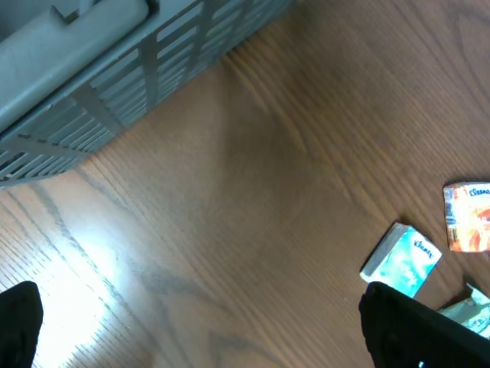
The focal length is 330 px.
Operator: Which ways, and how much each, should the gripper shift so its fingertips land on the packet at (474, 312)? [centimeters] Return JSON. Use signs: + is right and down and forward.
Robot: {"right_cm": 29.9, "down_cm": 20.9, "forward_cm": 18.9}
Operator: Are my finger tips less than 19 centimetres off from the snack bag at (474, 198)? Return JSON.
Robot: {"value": false}
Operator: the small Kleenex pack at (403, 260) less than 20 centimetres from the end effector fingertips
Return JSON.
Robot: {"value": false}
